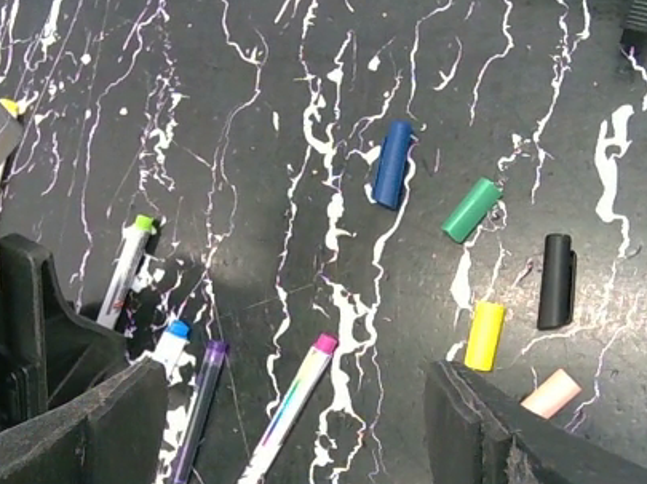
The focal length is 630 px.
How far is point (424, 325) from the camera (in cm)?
29.9
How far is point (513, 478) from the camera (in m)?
0.084
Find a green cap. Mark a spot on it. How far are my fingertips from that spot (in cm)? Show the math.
Where the fingertips would meet: pixel (294, 370), depth ≈ 14.9 cm
Green cap: pixel (484, 194), depth ≈ 28.4 cm
Forward = object depth - fingertip depth = 28.4 - 14.9 = 13.5 cm
Right of the fingertips ≈ 7.9 cm
Down from the fingertips ≈ -6.5 cm
Distance = √(forward² + right² + down²) = √(13.5² + 7.9² + (-6.5)²) = 16.9 cm
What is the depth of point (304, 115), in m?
0.331
